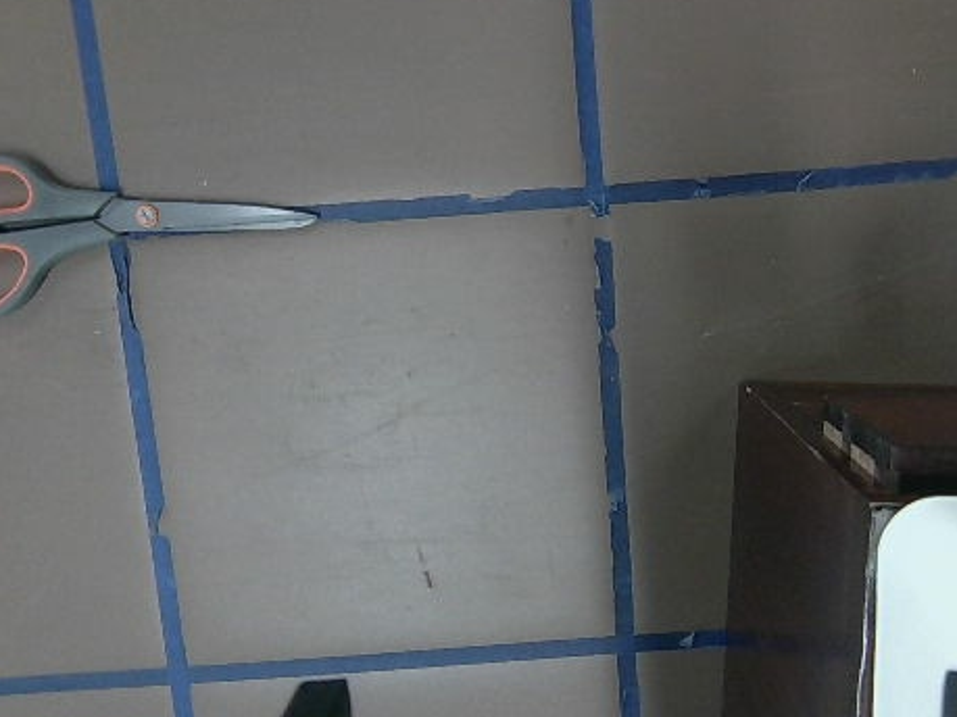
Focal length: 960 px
Question: Turning the camera which way, left or right, would succeed in moving the scissors at (44, 217) toward the centre of the frame?
Options: right | left
Answer: left

Question: If only the scissors at (44, 217) can be moved, which way, left or right, should it go in the camera image to line up with the gripper?
Options: left | right
Answer: right

